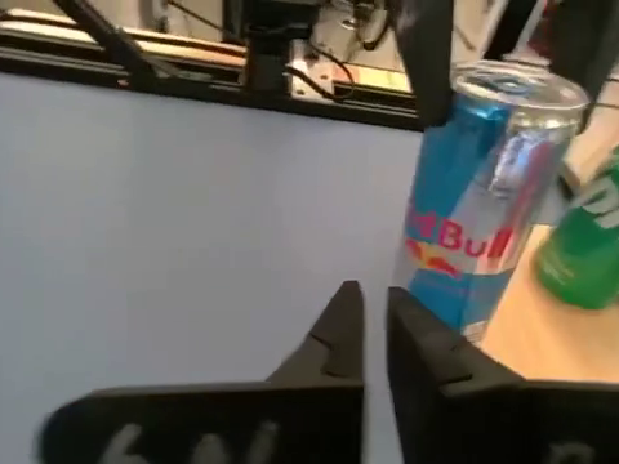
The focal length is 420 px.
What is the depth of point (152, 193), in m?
0.368
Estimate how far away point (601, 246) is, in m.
0.268
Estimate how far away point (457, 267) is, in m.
0.186
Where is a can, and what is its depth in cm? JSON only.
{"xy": [491, 154], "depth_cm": 15.1}
